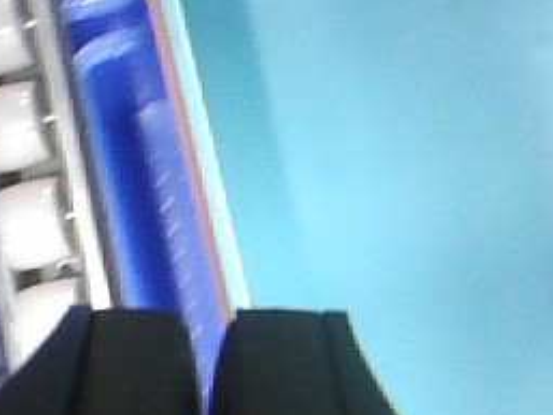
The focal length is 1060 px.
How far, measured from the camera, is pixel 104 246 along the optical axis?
12.23 inches

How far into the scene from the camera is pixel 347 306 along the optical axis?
0.284 meters

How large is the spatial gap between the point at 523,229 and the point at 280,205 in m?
0.064

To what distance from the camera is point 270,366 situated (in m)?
0.101

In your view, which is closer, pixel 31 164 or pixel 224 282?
pixel 224 282

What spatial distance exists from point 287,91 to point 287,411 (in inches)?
8.15

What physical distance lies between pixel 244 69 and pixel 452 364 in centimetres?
9.8

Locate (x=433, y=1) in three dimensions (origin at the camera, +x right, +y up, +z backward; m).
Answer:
(0.043, 0.057, -0.295)

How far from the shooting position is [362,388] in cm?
10.0

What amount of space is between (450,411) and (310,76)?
0.097m

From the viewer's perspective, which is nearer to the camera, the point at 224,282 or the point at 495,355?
the point at 224,282

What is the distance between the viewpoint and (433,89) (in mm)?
292

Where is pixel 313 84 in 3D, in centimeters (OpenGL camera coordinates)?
(1.0, 3.4, -29.5)

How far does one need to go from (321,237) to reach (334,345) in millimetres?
182

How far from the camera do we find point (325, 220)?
28.9cm

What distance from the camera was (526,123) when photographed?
0.293 meters

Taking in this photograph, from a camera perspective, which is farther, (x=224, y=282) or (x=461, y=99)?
(x=461, y=99)

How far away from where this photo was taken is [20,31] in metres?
0.333

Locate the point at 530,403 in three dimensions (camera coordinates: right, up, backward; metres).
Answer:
(0.065, -0.051, -0.287)

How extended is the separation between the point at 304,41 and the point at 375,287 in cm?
7.1

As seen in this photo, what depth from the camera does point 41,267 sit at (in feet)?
1.064
